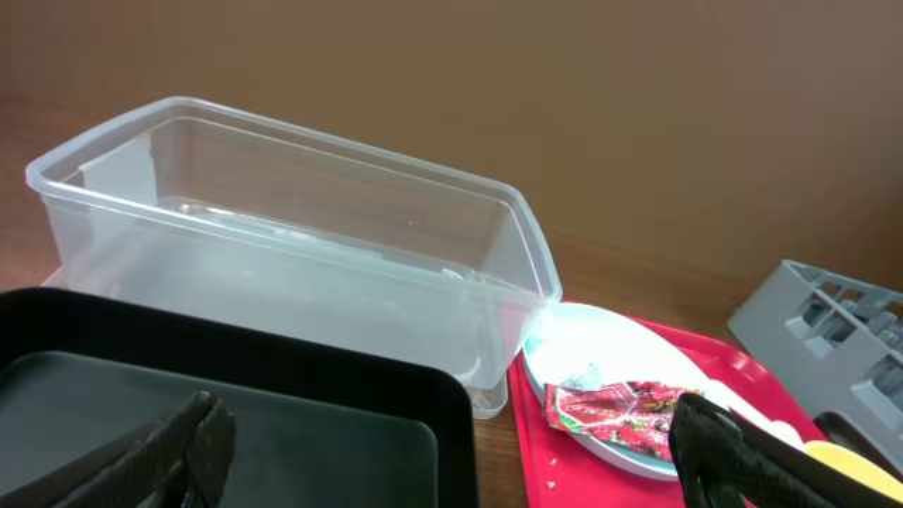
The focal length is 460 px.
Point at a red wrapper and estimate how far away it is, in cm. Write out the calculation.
Pixel: (622, 411)
Edge pixels: (606, 441), (623, 383)
Size in pixels = √((623 - 606)² + (441 - 383)²) = 60 px
Physical size ≈ 4.2 cm
Distance = focal length · physical size / size in pixels = 460 · 4.2 / 60 = 32.2 cm
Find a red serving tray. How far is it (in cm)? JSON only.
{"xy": [572, 480], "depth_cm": 29.9}
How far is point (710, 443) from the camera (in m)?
0.080
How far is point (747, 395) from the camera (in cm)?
44.6
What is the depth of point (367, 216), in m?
0.440
